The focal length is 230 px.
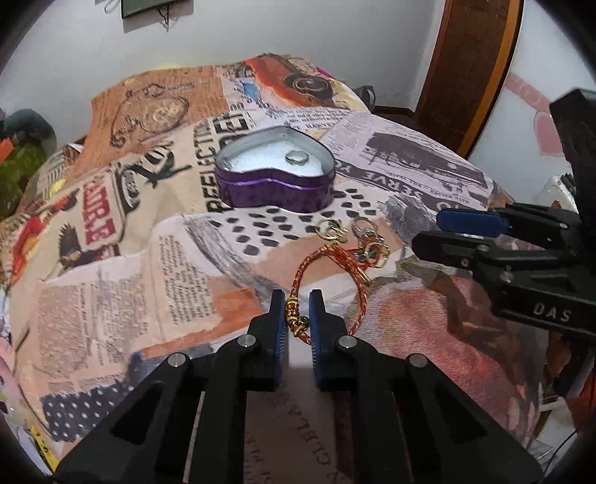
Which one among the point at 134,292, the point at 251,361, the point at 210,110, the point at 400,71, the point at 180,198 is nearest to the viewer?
the point at 251,361

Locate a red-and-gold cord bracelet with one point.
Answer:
(328, 268)

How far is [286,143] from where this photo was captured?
21.2 cm

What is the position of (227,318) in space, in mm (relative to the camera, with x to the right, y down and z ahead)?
(-39, 42, 115)

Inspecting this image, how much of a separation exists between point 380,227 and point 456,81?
2.005 metres

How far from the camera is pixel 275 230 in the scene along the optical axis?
16.8cm

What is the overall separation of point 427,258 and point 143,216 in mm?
228

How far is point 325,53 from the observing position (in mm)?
1179

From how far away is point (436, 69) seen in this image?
127.4 centimetres

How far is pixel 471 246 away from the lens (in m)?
0.098

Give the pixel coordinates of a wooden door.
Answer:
(477,63)

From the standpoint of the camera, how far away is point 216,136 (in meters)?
0.240

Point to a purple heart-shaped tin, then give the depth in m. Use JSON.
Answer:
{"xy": [274, 186], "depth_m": 0.171}

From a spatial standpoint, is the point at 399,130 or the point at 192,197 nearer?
the point at 192,197

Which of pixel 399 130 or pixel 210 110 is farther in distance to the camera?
pixel 210 110

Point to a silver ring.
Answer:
[297,157]

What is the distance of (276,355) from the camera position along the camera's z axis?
0.248 ft

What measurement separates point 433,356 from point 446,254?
57 mm

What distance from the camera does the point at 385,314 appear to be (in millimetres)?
118

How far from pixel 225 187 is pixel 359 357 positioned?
0.494ft

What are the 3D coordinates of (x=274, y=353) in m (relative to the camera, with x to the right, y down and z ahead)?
(-0.009, 0.041, 0.076)
